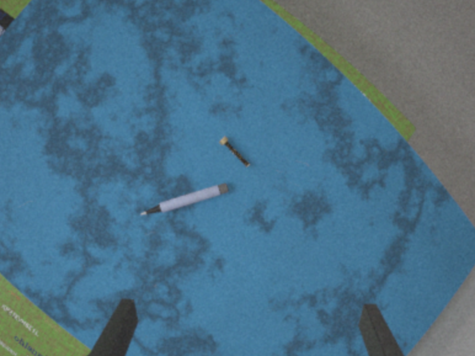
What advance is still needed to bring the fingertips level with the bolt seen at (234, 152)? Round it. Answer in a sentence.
Only counting the approach direction, the bolt seen at (234, 152) is forward of the fingertip plane by 26 centimetres.

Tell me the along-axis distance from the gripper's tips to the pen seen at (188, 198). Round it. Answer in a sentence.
Along the tool axis, the pen seen at (188, 198) sits beyond the tool tip by 24 centimetres.

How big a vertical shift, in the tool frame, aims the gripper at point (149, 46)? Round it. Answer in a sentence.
Measured in the wrist cam image, point (149, 46)'s vertical distance from the end effector's aim line is 11 centimetres up.

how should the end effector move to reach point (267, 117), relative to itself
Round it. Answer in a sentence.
The arm brings its fingertips to point (267, 117) by translating the gripper 2 centimetres to the right, 2 centimetres up and 29 centimetres forward.

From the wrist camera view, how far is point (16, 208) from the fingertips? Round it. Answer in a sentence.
From the fingertips, the distance to point (16, 208) comes to 34 centimetres.

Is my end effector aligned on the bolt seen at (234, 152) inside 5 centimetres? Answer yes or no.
yes

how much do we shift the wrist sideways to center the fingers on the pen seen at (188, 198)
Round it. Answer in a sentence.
The left/right gap between the gripper fingers and the pen seen at (188, 198) measures 6 centimetres to the left.

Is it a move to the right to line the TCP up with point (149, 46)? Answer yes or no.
no

